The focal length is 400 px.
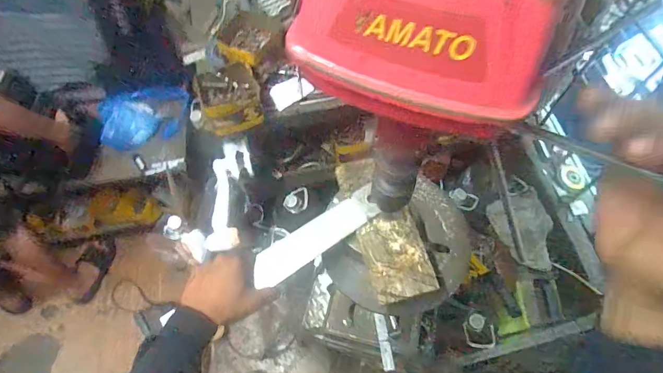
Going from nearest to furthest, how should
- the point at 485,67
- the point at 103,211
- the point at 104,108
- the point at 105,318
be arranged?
the point at 485,67 < the point at 104,108 < the point at 103,211 < the point at 105,318

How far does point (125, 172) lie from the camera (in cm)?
134.9

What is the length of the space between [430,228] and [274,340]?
97.2 centimetres

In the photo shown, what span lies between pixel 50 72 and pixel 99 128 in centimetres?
19.4

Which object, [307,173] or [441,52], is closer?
[441,52]

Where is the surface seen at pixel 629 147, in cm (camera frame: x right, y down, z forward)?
(16.2, -2.1, 21.8)

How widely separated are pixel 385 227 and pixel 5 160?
1.114 metres

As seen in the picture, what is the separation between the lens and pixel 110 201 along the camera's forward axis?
138.7cm

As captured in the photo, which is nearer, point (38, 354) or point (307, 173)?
point (307, 173)

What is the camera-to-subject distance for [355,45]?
0.236m

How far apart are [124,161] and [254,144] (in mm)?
521

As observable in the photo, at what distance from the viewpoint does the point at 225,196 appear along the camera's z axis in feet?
3.086

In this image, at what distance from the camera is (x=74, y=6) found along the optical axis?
3.656 ft

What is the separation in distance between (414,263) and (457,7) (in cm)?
43.1

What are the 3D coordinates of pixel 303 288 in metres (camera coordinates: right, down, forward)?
(-0.104, 0.376, 1.462)

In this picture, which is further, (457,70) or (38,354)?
(38,354)

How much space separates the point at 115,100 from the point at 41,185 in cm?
34.9

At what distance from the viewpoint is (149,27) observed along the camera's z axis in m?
1.264

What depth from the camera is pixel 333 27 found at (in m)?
0.239

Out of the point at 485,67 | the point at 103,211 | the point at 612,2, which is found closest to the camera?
the point at 485,67

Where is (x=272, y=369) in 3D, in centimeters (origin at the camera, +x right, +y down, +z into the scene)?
(-20.6, 63.8, 138.2)

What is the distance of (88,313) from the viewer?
4.996 ft

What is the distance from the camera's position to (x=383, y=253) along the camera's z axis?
58.9cm
